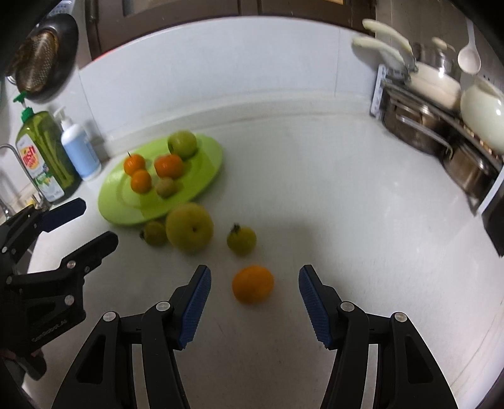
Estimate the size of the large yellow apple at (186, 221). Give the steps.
True size ≈ 4.8 cm
Edge pixels: (179, 205), (199, 251)
Apparent size = sqrt((199 - 179)^2 + (251 - 205)^2) = 50 px
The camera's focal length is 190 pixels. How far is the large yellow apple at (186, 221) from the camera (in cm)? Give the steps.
Distance from the camera = focal length * true size / apparent size = 190 * 4.8 / 50 = 18.2 cm
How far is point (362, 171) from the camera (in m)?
0.273
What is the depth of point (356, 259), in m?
0.182
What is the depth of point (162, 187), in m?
0.231
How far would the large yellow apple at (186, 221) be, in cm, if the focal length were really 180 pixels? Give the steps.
Distance from the camera = focal length * true size / apparent size = 180 * 4.8 / 50 = 17.3 cm
